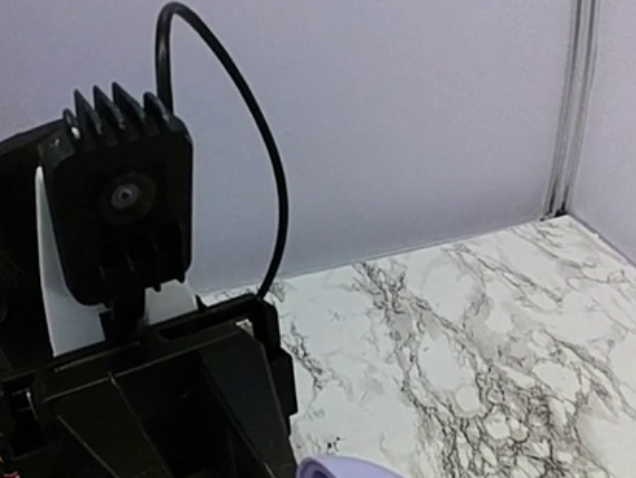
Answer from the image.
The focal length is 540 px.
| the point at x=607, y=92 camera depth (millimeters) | 680 |
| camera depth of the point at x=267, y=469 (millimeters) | 124 |
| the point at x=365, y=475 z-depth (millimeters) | 101 |
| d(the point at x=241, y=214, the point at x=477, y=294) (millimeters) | 303 |
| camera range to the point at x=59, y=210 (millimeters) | 111 |
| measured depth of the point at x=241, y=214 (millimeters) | 659 |
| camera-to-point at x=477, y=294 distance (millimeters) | 616 |
